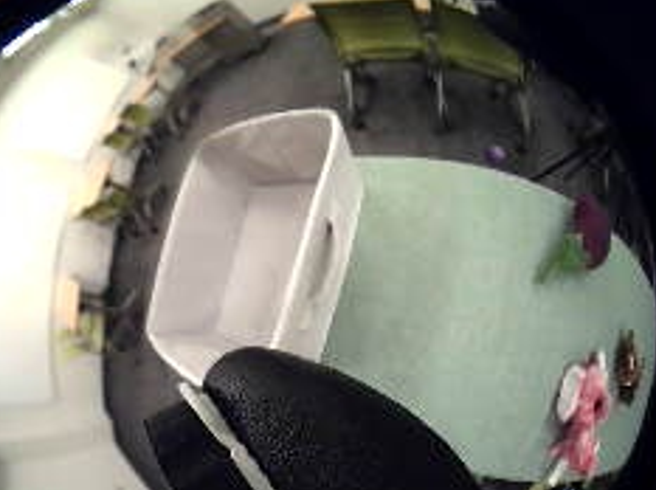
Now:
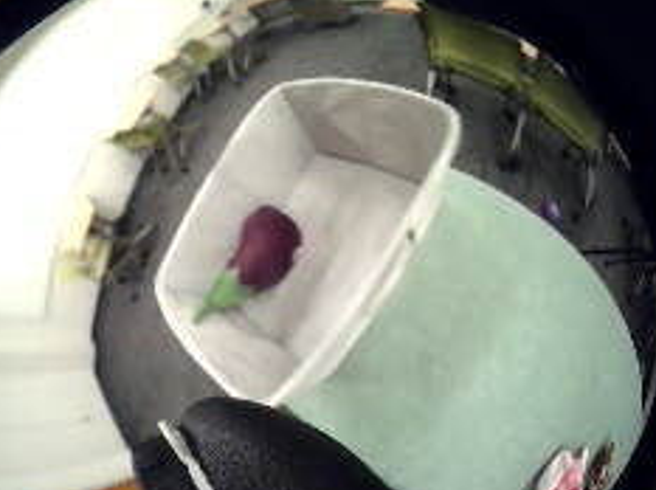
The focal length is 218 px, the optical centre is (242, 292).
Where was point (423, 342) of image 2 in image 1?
[388, 311]
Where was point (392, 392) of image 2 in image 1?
[378, 364]
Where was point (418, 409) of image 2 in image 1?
[408, 371]
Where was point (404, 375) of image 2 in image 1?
[382, 346]
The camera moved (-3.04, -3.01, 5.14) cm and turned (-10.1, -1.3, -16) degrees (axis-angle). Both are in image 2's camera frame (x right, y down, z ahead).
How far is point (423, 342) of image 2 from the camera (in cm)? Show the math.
Same point in image 1: (388, 311)
Lens distortion: too large to triangulate
Depth by eye ≈ 23.6 cm
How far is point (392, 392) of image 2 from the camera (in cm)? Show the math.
Same point in image 1: (378, 364)
Lens distortion: too large to triangulate
Depth by eye ≈ 24.8 cm
